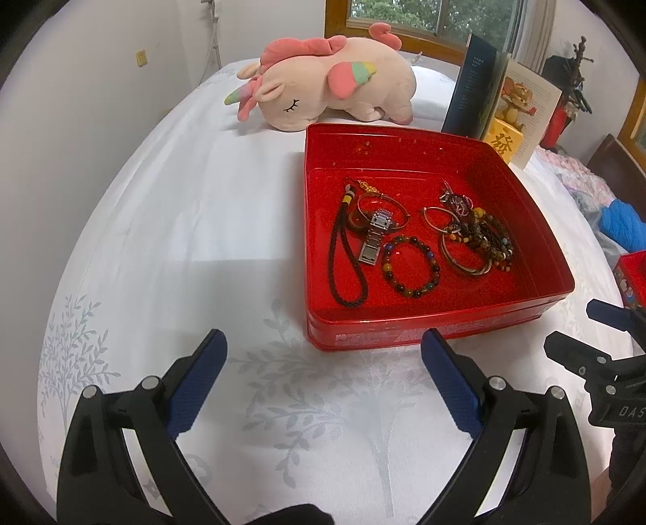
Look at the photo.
The image puts pixel (x=313, y=128) at a depth of 25cm.
Pixel (x=431, y=285) is at a depth of 21cm.
From the look of it, pixel (x=301, y=446) is 15cm from the camera.
The depth of pixel (x=465, y=448) is 14cm.
In the real scene, pixel (x=453, y=171) and pixel (x=465, y=448) are separated by 34cm, point to point.
The camera sees pixel (x=453, y=171) at a depth of 31cm.
